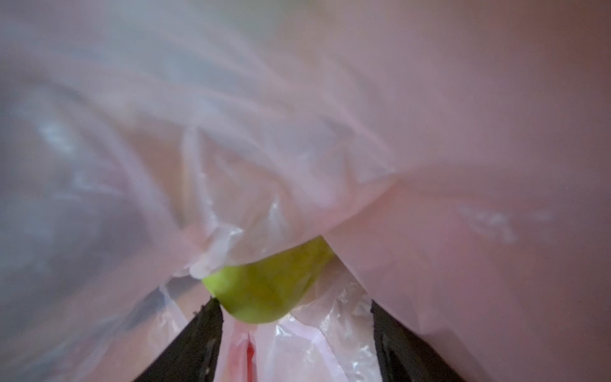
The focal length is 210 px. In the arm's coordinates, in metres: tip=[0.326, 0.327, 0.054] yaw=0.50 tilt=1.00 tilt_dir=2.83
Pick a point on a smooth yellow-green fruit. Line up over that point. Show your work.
Smooth yellow-green fruit: pixel (267, 291)
Where the gripper would land: (297, 306)
Error right in the image ≈ -0.006 m
Error up in the image ≈ 0.007 m
Image right, in the arm's axes = (cos(yaw), sin(yaw)) = (cos(0.50), sin(0.50)) = (0.878, 0.479)
Image up, in the arm's axes = (-sin(yaw), cos(yaw)) = (-0.479, 0.878)
Move = error right × image right + error up × image up = -0.006 × (0.878, 0.479) + 0.007 × (-0.479, 0.878) = (-0.009, 0.003) m
Goal = tip + move = (0.326, 0.327) + (-0.009, 0.003) = (0.317, 0.330) m
Distance to move = √((-0.009)² + 0.003²) = 0.009 m
Lined up already (within 0.02 m)? 0.009 < 0.02, so yes
